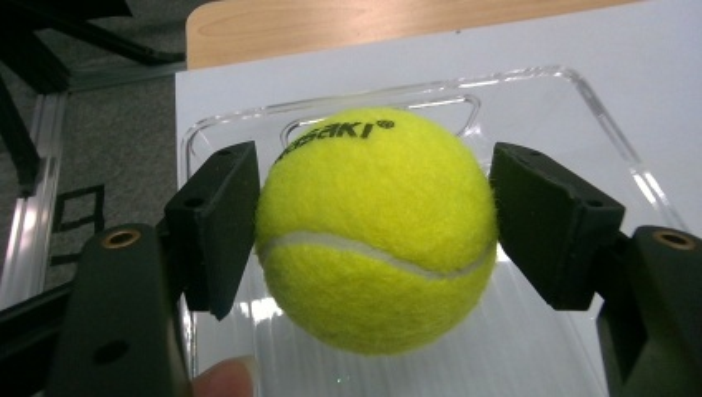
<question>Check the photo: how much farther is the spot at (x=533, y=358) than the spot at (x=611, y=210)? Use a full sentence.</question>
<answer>Relative to the camera, the spot at (x=533, y=358) is deeper than the spot at (x=611, y=210) by 90mm.</answer>
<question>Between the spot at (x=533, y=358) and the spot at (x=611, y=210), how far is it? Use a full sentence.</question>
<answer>The 3D distance between the spot at (x=611, y=210) and the spot at (x=533, y=358) comes to 119mm.</answer>
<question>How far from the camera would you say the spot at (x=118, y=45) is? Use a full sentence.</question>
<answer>The spot at (x=118, y=45) has a depth from the camera of 1057mm.</answer>
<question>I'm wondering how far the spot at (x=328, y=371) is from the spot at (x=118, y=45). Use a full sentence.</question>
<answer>The spot at (x=118, y=45) and the spot at (x=328, y=371) sit about 1245mm from each other.</answer>
